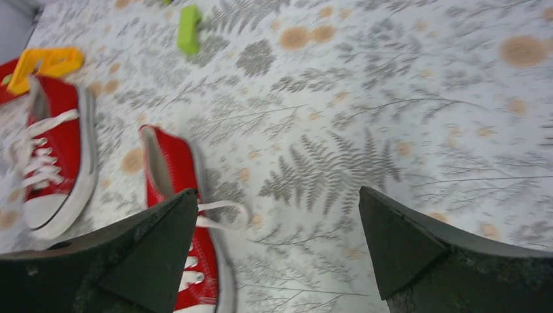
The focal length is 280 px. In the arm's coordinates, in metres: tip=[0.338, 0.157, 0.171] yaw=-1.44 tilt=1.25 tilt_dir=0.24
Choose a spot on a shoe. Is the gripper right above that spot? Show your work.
Shoe: pixel (52, 156)
Going straight down, the gripper lands at: (326, 230)
Offset right in the image ≈ -0.371 m
Offset up in the image ≈ 0.107 m
Image right, in the arm's axes = (cos(yaw), sin(yaw)) = (cos(-1.44), sin(-1.44)) = (0.130, -0.991)
Image up, in the arm's axes = (-sin(yaw), cos(yaw)) = (0.991, 0.130)
Move = offset right * image right + offset up * image up = -0.371 * (0.130, -0.991) + 0.107 * (0.991, 0.130) = (0.058, 0.382) m
New position = tip + move = (0.338, 0.157) + (0.058, 0.382) = (0.396, 0.539) m
Distance to move = sqrt(0.058^2 + 0.382^2) = 0.386 m
Lined up (within 0.02 m)? 0.386 >= 0.02, so no
